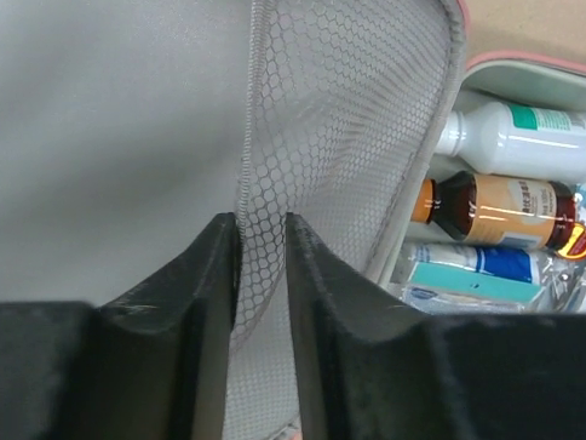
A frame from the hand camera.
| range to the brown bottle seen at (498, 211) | 28 cm. |
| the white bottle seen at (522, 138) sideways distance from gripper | Right: 16 cm. |
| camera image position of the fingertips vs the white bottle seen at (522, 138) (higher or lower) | Lower. |
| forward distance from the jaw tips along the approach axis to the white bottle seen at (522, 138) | 11 cm. |
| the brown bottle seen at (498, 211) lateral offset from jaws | Right: 14 cm. |
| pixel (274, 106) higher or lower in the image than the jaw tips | Higher. |
